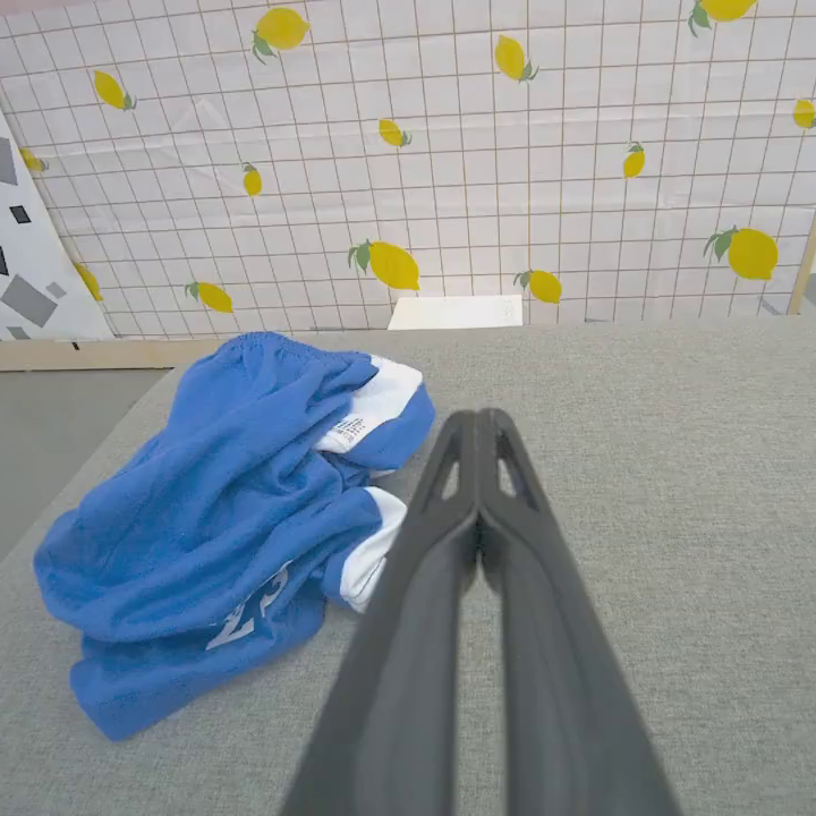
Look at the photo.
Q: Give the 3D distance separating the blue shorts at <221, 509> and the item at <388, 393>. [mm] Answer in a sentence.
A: distance from the blue shorts at <221, 509> to the item at <388, 393> is roughly 106 mm
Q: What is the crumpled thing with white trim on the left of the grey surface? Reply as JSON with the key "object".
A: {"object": "blue garment"}
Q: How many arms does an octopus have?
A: Eight arms
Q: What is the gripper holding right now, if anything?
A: Nothing, its jaws are empty.
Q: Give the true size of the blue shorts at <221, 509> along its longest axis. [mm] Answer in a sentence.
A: The longest side of the blue shorts at <221, 509> is approximately 191 mm.
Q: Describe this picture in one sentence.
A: A dark two-fingered gripper reaches over a grey fabric-covered surface where a crumpled blue and white garment lies, with a lemon-patterned grid backdrop behind.
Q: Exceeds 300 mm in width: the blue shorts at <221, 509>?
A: no
